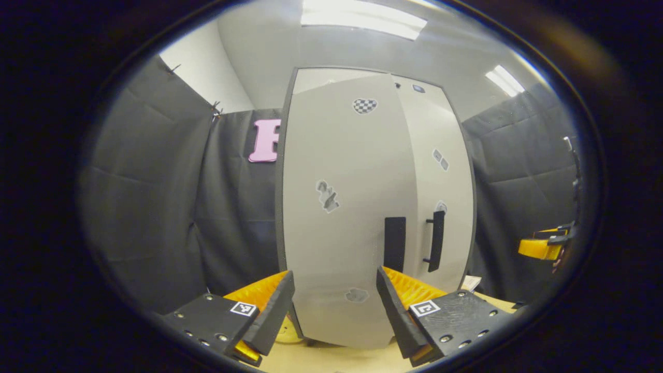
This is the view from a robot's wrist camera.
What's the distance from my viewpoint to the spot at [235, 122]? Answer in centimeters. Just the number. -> 69.7
